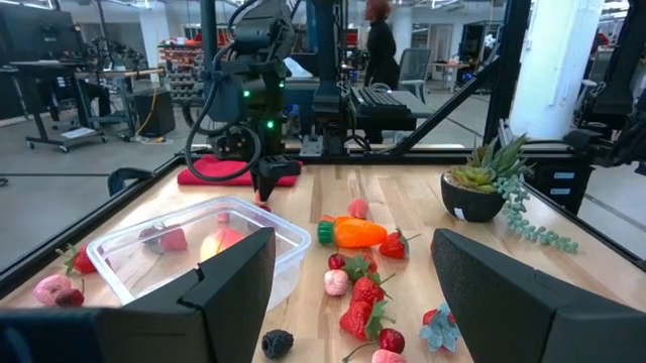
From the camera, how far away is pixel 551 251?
42.9 cm

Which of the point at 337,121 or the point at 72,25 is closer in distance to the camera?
the point at 337,121

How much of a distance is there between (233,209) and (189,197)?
0.745 ft

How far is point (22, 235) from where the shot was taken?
6.765 feet

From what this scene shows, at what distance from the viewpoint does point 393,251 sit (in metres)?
0.42

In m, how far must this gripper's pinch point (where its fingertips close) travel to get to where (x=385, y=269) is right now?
0.31

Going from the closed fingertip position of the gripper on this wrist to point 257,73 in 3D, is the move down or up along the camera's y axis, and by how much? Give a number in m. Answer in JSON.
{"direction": "up", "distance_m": 0.163}

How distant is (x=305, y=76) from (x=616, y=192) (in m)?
2.92

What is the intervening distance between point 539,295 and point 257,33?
0.43 metres

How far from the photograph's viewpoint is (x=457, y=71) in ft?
13.01

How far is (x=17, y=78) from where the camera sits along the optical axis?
3.49 metres

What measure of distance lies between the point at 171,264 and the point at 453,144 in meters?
0.72

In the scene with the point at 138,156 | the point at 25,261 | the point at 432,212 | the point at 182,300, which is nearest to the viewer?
the point at 182,300

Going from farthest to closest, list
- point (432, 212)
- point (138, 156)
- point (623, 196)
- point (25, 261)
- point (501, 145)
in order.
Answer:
point (138, 156) > point (623, 196) > point (501, 145) > point (432, 212) > point (25, 261)

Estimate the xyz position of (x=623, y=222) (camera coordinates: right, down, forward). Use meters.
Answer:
(2.054, 0.263, 2.233)

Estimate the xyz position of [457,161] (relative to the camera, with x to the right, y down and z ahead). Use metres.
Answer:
(0.314, -0.053, 0.776)

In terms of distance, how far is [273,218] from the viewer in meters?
0.37

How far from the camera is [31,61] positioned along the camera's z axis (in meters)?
3.50

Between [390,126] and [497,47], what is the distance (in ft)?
1.36

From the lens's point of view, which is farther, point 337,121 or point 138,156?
point 138,156

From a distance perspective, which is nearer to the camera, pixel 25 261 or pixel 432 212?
pixel 25 261

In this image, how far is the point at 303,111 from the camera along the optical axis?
1063 mm

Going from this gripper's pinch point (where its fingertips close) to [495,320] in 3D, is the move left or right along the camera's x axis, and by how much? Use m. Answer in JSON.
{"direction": "right", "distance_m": 0.029}

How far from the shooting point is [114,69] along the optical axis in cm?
408.4

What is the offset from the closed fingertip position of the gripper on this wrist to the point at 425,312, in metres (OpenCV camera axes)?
(0.092, 0.112, 0.224)

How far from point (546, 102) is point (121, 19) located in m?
4.97

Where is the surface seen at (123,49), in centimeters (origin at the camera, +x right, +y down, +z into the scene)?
(-260.2, -173.0, 416.0)
